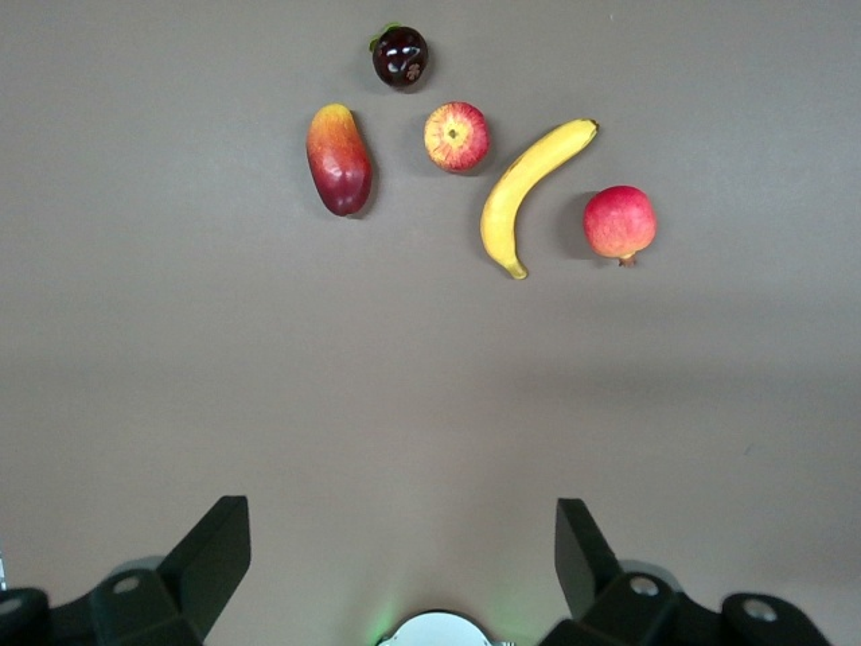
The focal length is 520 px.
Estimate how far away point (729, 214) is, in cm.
60.1
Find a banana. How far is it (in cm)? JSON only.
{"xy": [567, 140], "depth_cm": 56.7}
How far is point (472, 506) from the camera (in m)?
0.698
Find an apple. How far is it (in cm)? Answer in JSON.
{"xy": [455, 127], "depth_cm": 54.7}
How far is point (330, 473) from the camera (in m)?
0.704
